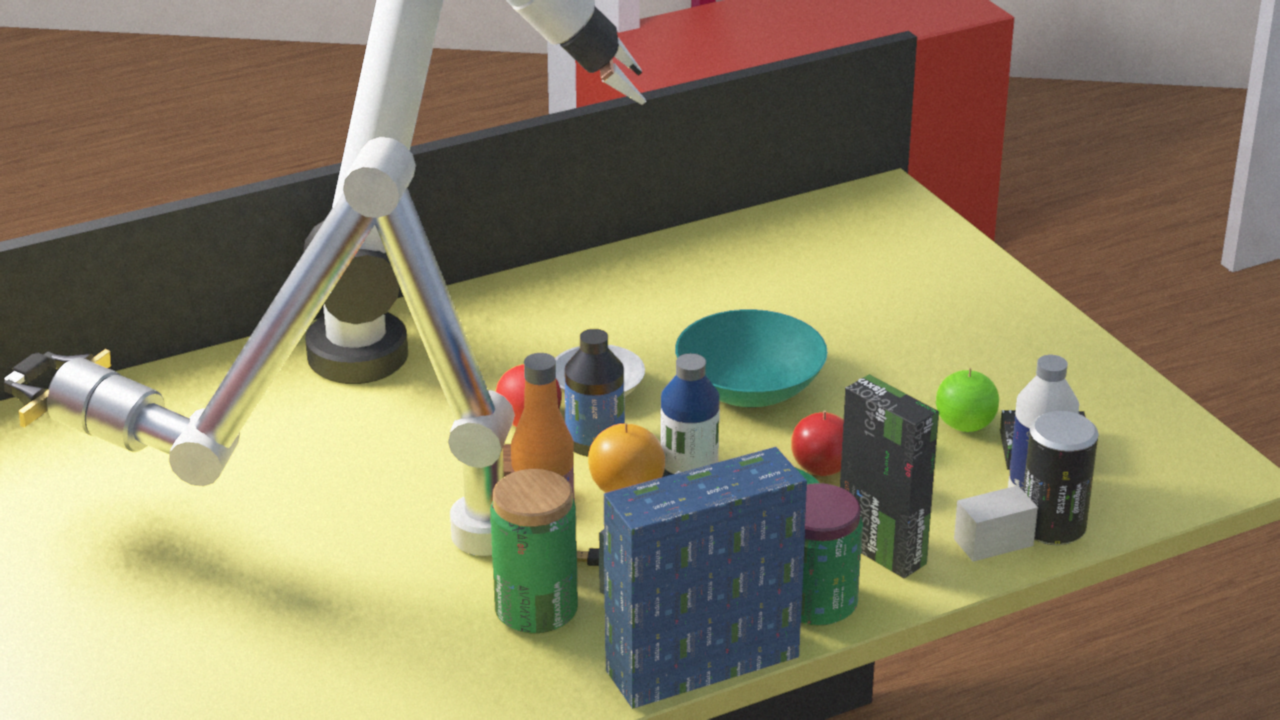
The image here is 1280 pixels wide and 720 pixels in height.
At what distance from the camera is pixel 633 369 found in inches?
102.71

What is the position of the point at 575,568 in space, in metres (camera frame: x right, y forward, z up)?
(-0.061, 2.247, -0.196)

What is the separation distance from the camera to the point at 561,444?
226.1cm

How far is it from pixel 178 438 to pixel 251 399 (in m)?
0.087

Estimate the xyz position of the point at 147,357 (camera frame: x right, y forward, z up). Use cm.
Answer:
(-54.5, 264.8, 0.3)

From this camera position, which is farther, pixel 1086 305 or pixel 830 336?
pixel 1086 305

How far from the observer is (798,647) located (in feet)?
7.288

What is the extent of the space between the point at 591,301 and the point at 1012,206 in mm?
2171

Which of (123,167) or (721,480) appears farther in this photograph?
(123,167)

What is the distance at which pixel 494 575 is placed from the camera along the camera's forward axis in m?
2.247

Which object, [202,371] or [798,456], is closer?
[798,456]

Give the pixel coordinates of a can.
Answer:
(1060, 475)

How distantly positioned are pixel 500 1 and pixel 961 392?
9.782ft

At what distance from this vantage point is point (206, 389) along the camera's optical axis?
8.555 feet

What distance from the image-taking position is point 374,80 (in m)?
2.465

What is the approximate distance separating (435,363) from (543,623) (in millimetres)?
265

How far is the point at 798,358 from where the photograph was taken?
2.624 meters

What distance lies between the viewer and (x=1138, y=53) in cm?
518.5
